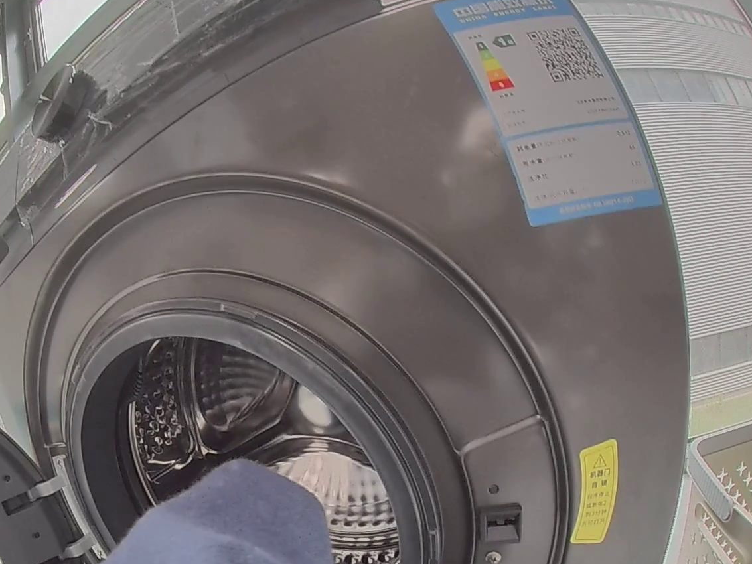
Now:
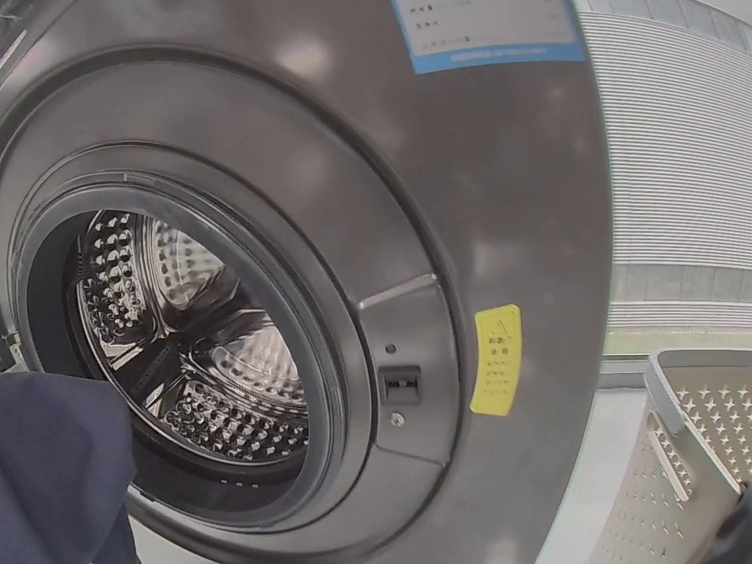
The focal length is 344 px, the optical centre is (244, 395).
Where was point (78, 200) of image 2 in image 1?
[160, 323]
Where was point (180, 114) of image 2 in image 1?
[283, 247]
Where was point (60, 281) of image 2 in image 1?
[117, 397]
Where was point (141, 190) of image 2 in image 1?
[232, 320]
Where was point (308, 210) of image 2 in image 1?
[415, 352]
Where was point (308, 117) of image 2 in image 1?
[421, 260]
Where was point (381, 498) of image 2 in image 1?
out of view
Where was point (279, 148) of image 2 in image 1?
[388, 289]
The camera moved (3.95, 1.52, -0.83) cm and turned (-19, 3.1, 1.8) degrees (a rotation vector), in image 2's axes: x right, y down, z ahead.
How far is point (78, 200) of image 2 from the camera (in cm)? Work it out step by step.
Same point in image 1: (160, 323)
Lens distortion: too large to triangulate
Depth by eye ≈ 18.8 cm
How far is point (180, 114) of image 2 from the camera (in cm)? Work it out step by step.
Same point in image 1: (283, 247)
Lens distortion: too large to triangulate
Depth by eye ≈ 13.8 cm
